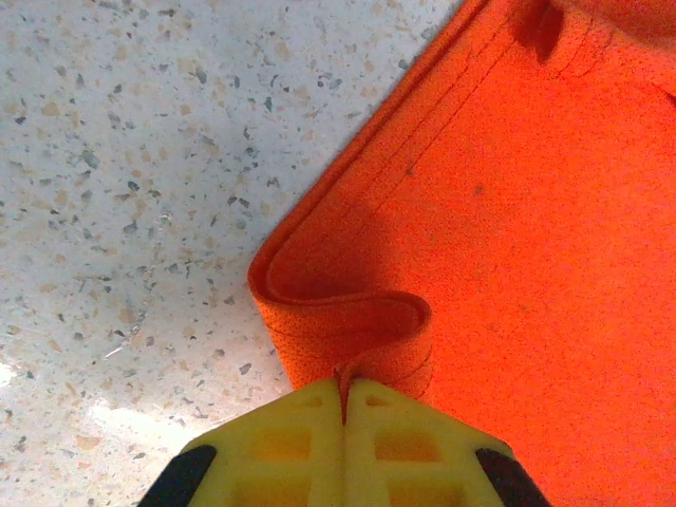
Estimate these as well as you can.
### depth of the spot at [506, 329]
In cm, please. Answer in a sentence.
The distance between the lens and the spot at [506, 329] is 14.0 centimeters.

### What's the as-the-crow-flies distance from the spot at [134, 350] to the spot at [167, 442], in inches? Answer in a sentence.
Measured in 3D, the distance from the spot at [134, 350] to the spot at [167, 442] is 1.1 inches.

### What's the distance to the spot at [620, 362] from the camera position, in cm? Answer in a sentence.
Looking through the camera, the spot at [620, 362] is about 15.9 centimeters away.

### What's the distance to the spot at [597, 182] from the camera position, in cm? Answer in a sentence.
The spot at [597, 182] appears at a camera distance of 14.0 centimeters.

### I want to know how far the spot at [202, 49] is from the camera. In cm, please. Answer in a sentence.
The spot at [202, 49] has a depth from the camera of 9.7 centimeters.

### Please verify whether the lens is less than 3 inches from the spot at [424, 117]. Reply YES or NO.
NO

